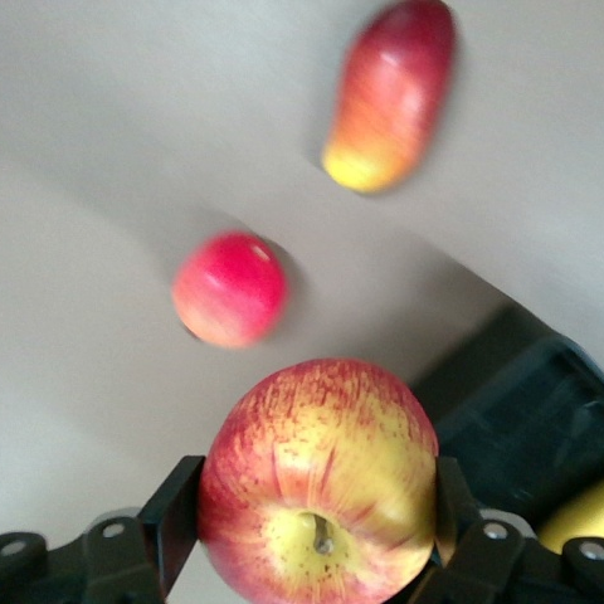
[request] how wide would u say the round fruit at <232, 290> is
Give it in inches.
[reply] 3.1 inches.
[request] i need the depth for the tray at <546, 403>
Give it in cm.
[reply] 40.9 centimetres.
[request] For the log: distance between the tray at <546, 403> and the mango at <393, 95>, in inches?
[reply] 10.9 inches.
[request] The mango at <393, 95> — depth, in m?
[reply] 0.285 metres.
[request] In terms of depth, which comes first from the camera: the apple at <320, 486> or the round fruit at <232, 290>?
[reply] The apple.
